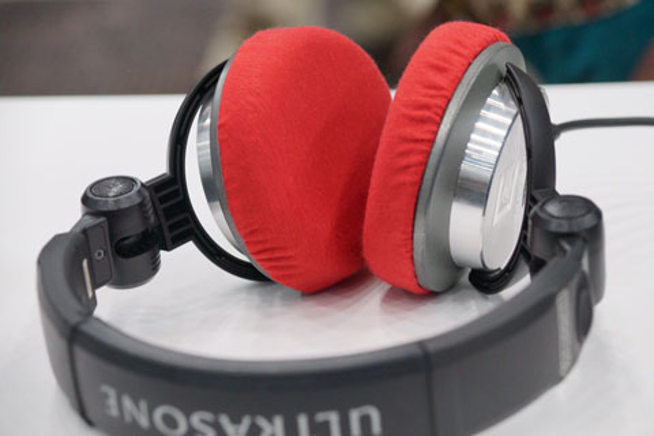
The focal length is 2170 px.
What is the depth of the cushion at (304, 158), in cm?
79.7
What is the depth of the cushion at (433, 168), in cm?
77.4
